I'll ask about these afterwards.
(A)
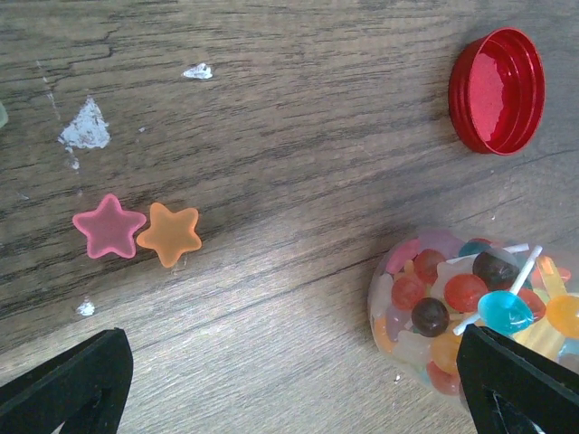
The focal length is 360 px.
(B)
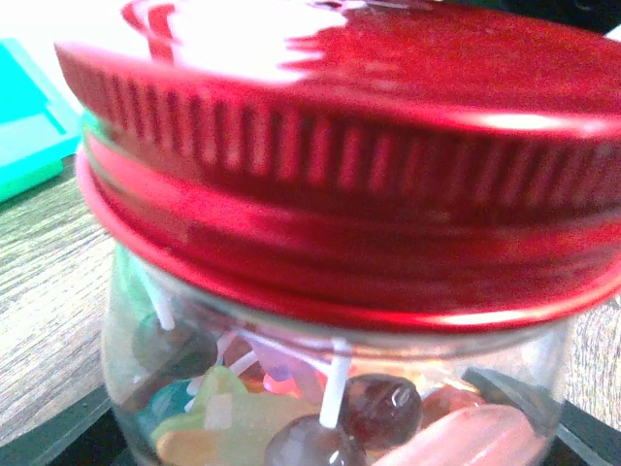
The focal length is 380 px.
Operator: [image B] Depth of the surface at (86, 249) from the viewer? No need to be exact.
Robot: 20 cm.
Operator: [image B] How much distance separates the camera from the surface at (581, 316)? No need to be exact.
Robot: 19 cm.
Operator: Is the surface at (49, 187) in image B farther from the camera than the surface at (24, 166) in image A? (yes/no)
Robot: Yes.
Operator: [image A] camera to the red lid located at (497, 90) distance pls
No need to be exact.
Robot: 20 cm.
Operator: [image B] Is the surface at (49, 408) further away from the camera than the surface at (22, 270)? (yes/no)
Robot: No.
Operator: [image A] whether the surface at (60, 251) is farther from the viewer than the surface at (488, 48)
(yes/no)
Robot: No.
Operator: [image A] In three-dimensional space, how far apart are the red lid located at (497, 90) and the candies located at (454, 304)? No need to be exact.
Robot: 14 cm.
